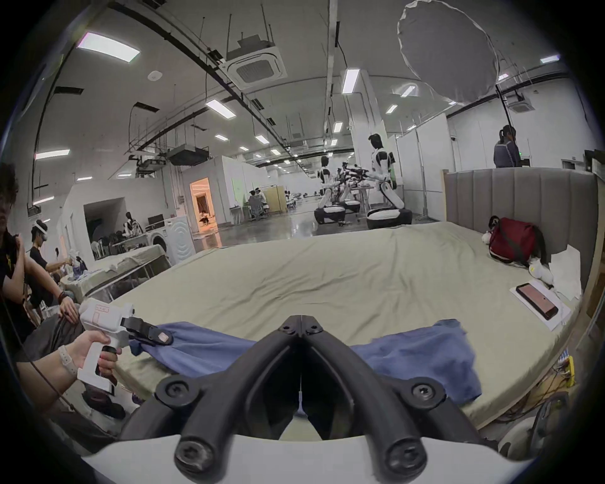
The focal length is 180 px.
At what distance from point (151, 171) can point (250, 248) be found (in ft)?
27.04

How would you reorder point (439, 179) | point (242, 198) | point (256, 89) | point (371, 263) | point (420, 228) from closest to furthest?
point (371, 263) < point (420, 228) < point (439, 179) < point (256, 89) < point (242, 198)

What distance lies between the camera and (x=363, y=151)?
5338 millimetres

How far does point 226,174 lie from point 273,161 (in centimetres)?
221.3

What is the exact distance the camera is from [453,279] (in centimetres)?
40.8

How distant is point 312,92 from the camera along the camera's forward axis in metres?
5.64

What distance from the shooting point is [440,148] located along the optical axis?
6.602ft

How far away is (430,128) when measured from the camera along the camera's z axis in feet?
6.82

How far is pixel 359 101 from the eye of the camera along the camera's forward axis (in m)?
4.77

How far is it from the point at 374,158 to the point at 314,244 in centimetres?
213.1

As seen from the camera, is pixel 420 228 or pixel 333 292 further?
pixel 420 228

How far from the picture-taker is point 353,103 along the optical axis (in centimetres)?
484.0

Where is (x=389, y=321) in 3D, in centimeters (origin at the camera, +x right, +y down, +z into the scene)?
(19.3, 17.5, 34.2)

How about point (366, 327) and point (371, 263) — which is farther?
point (371, 263)

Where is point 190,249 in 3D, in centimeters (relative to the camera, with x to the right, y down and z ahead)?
(-197.1, 12.8, 275.9)

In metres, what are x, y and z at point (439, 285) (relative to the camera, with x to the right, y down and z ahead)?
(0.392, 0.125, 0.406)

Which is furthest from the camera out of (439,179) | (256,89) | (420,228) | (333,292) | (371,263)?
(256,89)

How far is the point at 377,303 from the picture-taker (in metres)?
0.41

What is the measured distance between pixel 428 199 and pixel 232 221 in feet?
22.47

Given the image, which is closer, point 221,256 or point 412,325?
point 412,325

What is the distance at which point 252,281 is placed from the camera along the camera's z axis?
66.2 cm

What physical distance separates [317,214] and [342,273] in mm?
3456

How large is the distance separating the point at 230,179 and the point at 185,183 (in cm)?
233.7
